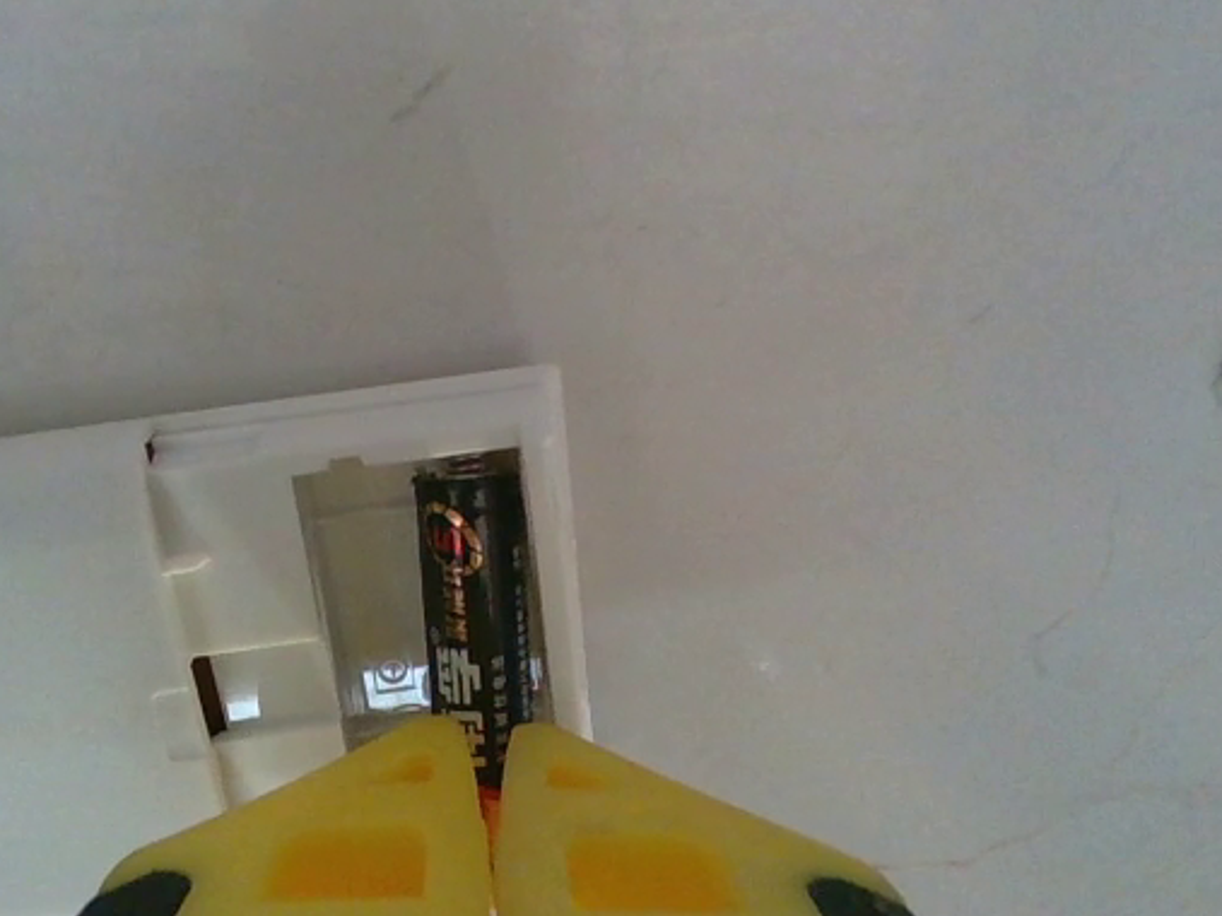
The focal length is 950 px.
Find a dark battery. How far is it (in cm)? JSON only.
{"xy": [485, 579], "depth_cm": 8.6}
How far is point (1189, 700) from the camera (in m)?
0.119
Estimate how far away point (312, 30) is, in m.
0.087
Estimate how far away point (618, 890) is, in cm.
7.0
